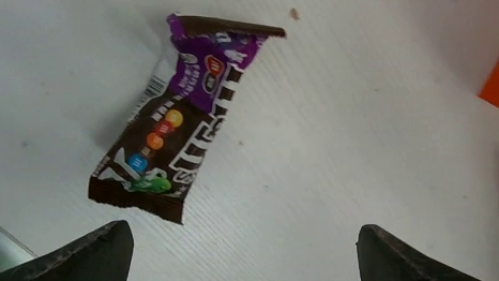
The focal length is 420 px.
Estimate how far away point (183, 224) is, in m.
0.250
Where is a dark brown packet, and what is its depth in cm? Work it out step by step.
Pixel: (148, 171)
Edges: (138, 206), (229, 21)
Span in pixels = sqrt((229 - 138)^2 + (206 - 21)^2) = 206 px
Actual span: about 10.7 cm
Distance = focal length * actual span / span in pixels = 420 * 10.7 / 206 = 21.8 cm
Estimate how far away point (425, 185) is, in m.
0.299
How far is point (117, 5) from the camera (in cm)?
21.4
